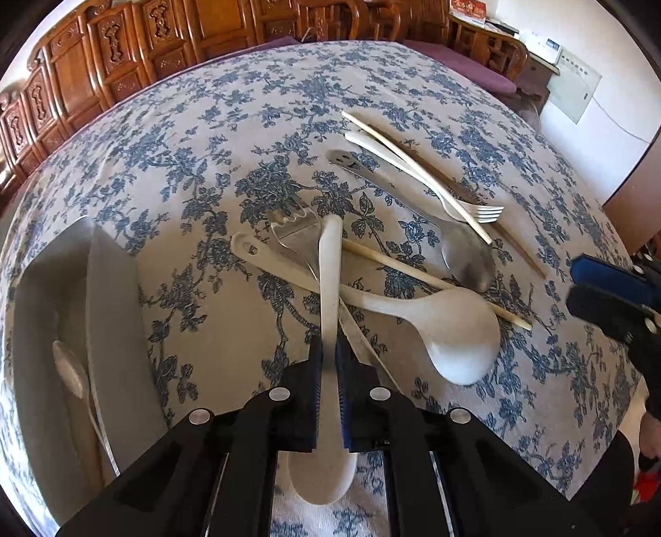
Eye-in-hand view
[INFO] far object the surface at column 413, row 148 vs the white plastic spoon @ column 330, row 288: surface at column 413, row 148
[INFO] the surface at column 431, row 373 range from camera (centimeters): 12.7
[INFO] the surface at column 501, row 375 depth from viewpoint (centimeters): 12.4
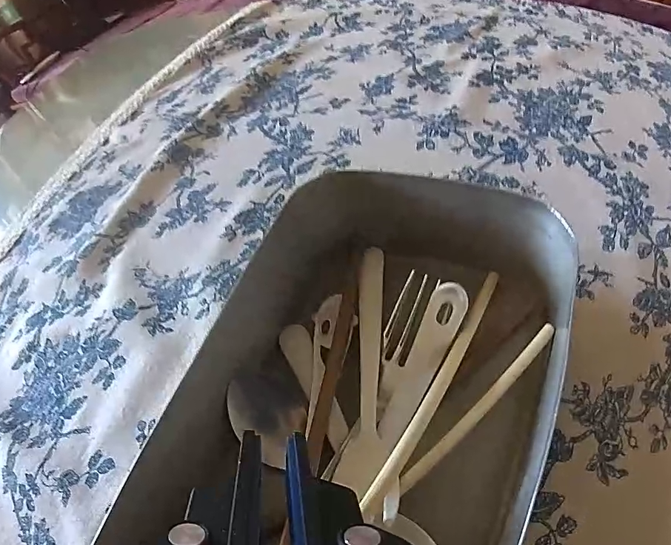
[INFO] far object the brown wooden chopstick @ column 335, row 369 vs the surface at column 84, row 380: surface at column 84, row 380
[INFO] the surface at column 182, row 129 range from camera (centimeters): 38.1
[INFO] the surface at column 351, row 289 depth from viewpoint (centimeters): 21.8
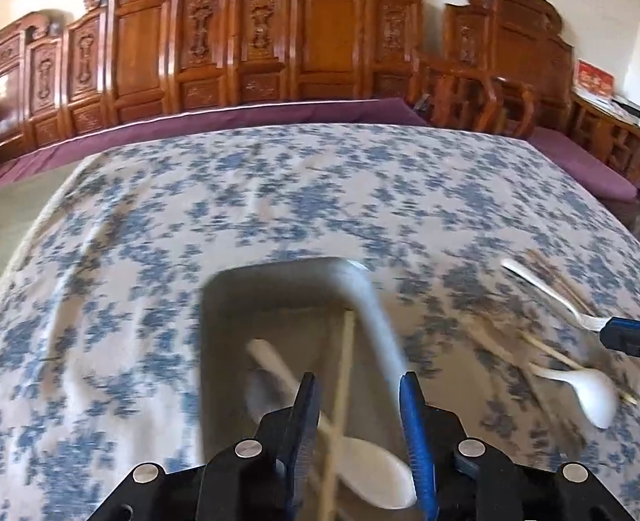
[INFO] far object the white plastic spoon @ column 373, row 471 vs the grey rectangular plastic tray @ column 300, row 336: grey rectangular plastic tray
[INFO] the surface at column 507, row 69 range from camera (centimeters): 118.0
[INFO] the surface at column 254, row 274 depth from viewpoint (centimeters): 25.6
